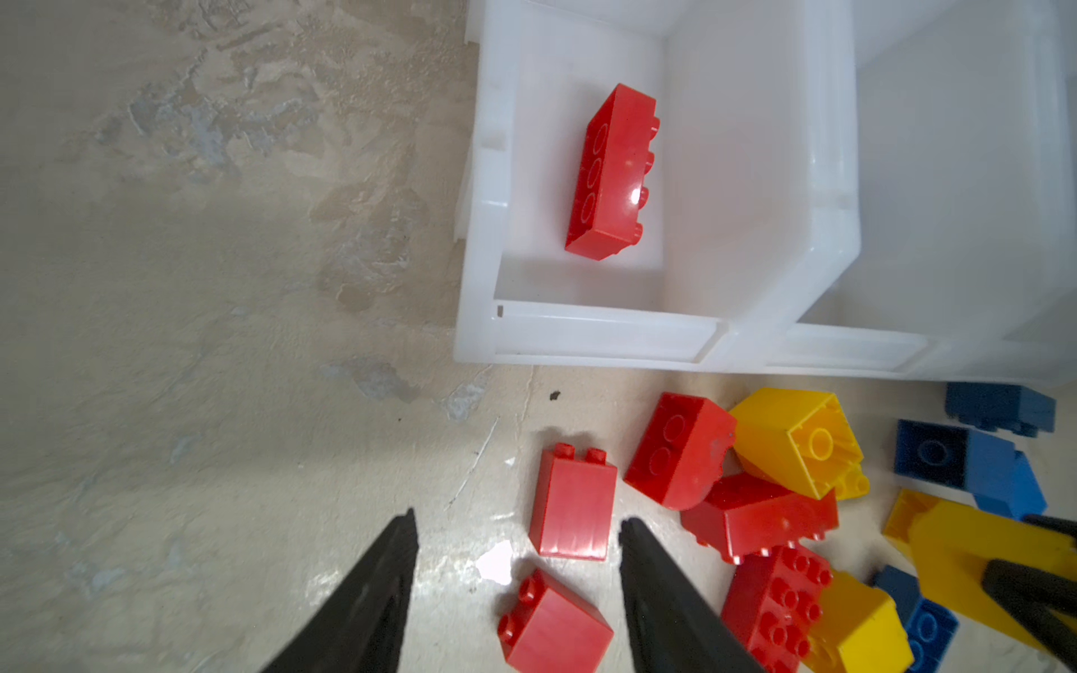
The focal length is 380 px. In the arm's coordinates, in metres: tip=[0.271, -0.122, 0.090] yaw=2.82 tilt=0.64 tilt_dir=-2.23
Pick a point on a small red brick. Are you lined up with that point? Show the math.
Small red brick: at (574, 506)
Where the gripper would land, going straight down: (475, 471)
Gap right in the picture ≈ 0.041 m
Gap up in the picture ≈ -0.014 m
Picture right, in the arm's axes = (cos(yaw), sin(yaw)) = (cos(2.82), sin(2.82)) = (-0.949, 0.316)
Picture up, in the arm's axes = (-sin(yaw), cos(yaw)) = (-0.316, -0.949)
Move = gap right × picture right + gap up × picture up = 0.041 × (-0.949, 0.316) + (-0.014) × (-0.316, -0.949) = (-0.034, 0.026) m
New position = tip + move = (0.271, -0.122) + (-0.034, 0.026) = (0.237, -0.096) m
Distance to move = √((-0.034)² + 0.026²) = 0.043 m
Lined up (within 0.02 m)? 0.043 ≥ 0.02, so no
